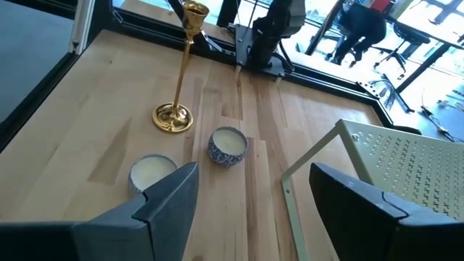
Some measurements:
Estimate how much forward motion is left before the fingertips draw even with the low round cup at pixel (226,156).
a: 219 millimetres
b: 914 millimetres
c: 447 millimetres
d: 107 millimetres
a: 219 millimetres
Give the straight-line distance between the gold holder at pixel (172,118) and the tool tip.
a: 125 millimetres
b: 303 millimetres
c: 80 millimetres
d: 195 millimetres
b: 303 millimetres
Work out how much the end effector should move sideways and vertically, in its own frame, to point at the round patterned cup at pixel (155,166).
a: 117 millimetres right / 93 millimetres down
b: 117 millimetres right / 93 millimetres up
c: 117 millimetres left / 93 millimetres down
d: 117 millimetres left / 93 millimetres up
c: 117 millimetres left / 93 millimetres down
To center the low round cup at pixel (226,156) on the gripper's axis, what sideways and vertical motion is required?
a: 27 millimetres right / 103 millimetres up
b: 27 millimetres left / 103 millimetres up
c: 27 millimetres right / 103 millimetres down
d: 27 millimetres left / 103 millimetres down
d: 27 millimetres left / 103 millimetres down
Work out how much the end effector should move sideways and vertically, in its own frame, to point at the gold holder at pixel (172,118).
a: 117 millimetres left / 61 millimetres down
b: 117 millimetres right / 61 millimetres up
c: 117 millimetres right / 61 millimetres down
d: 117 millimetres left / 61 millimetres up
a: 117 millimetres left / 61 millimetres down
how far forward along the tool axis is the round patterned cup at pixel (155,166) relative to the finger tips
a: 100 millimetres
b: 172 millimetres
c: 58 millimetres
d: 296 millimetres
b: 172 millimetres
